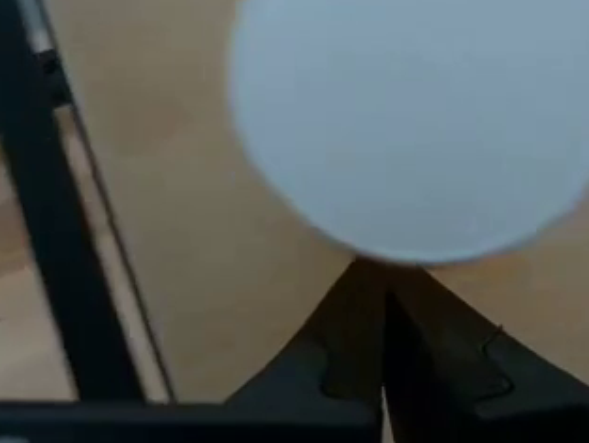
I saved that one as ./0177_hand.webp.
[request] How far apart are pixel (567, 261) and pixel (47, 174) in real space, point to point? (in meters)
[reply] 0.102 meters
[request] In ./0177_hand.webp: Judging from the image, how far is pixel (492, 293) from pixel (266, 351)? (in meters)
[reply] 0.049 meters
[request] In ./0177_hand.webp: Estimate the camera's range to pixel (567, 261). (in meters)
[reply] 0.124 meters
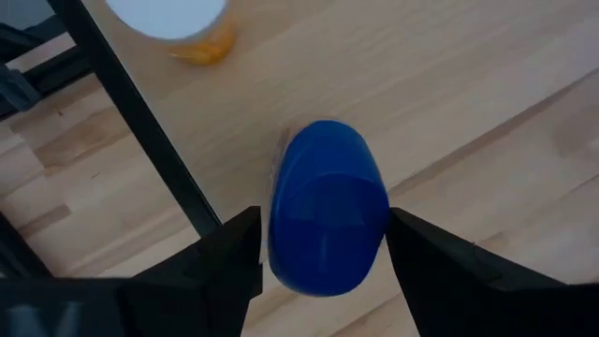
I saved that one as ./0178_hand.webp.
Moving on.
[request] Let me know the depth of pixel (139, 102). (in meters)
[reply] 0.138 meters
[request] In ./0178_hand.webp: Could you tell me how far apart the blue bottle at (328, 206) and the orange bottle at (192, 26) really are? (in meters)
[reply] 0.076 meters
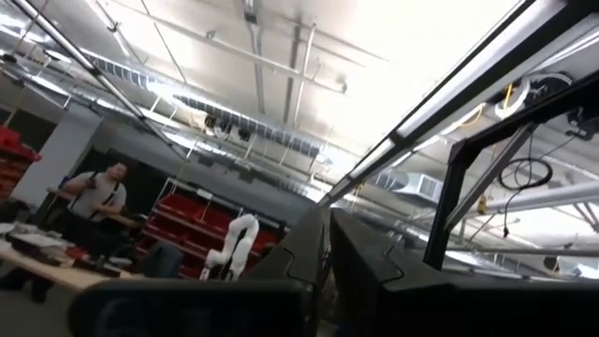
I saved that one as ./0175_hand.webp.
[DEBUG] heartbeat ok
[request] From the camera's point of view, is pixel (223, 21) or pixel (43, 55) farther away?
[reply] pixel (43, 55)
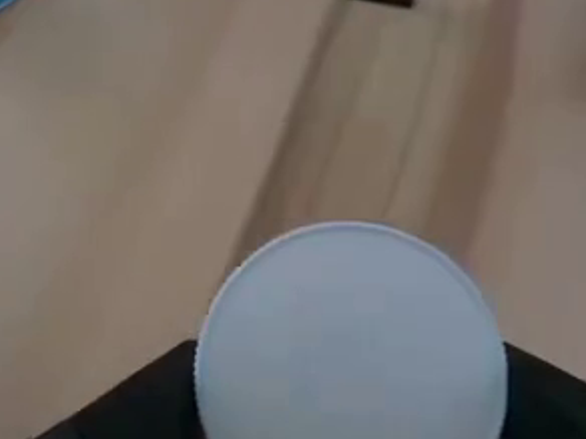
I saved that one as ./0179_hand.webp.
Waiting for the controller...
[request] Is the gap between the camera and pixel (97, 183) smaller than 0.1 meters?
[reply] no
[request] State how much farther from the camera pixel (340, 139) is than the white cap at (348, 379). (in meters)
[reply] 0.295 meters
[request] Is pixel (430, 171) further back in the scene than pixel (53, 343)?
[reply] yes
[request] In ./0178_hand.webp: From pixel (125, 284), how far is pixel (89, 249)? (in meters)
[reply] 0.357 meters
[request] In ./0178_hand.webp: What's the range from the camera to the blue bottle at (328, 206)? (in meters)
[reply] 0.095 meters
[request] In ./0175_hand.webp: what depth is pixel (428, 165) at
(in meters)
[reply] 3.831 meters
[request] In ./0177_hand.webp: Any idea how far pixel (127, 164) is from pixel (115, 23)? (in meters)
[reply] 0.033 meters
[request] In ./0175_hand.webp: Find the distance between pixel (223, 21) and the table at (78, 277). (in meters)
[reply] 2.362 meters
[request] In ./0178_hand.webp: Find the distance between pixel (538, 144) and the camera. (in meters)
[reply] 0.366 meters
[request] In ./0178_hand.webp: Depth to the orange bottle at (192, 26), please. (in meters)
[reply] 0.103 meters
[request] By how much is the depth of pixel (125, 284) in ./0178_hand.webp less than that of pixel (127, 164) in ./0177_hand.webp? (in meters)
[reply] 0.102 meters
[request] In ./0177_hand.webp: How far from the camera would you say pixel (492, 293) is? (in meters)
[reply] 0.126 meters
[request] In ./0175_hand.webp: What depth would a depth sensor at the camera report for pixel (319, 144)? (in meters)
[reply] 4.076 meters
